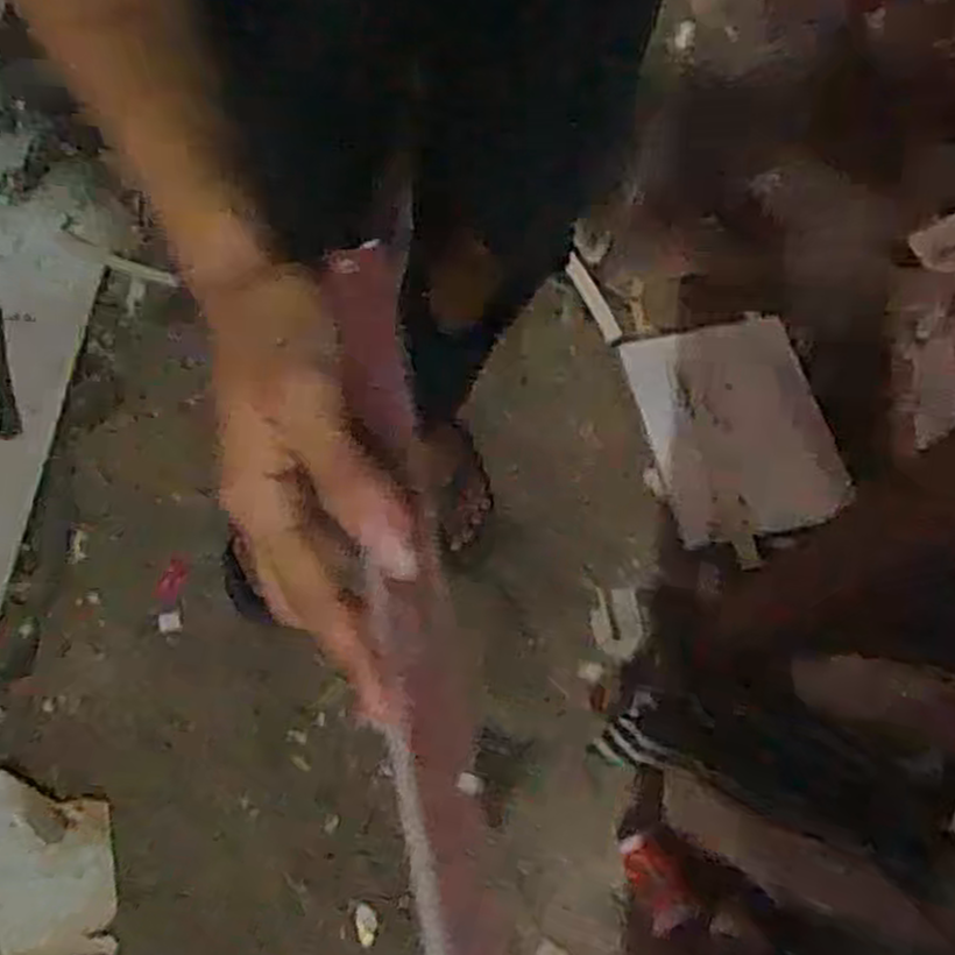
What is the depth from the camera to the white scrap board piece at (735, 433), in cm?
116.1
